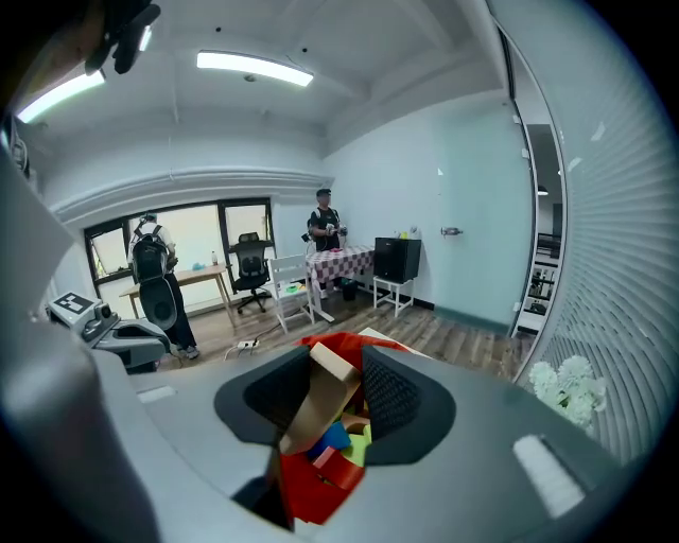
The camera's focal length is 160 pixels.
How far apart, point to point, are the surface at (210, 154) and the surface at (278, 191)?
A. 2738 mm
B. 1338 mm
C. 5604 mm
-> B. 1338 mm
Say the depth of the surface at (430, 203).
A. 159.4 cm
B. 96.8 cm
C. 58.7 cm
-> A. 159.4 cm
